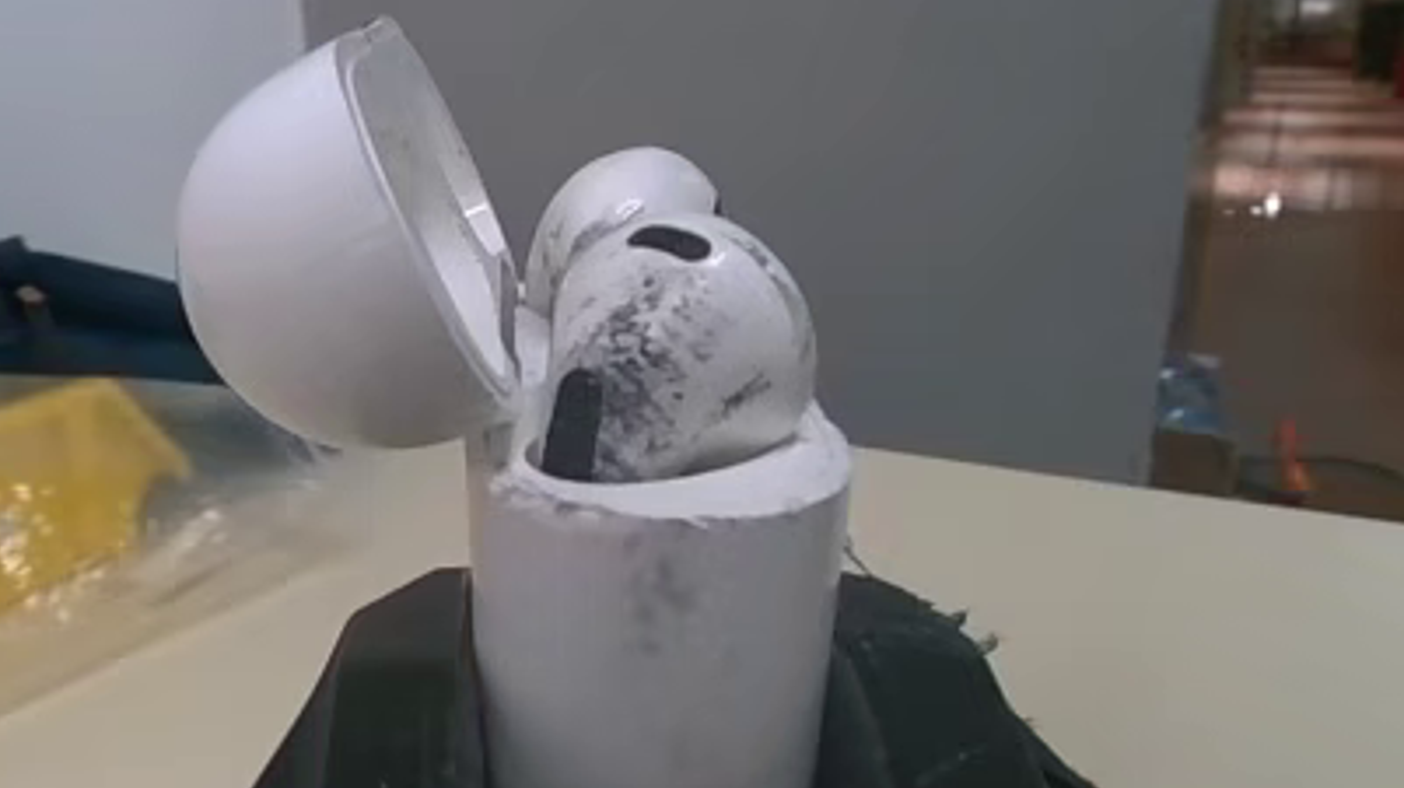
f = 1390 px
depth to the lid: 0.07 metres
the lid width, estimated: 0.02 metres
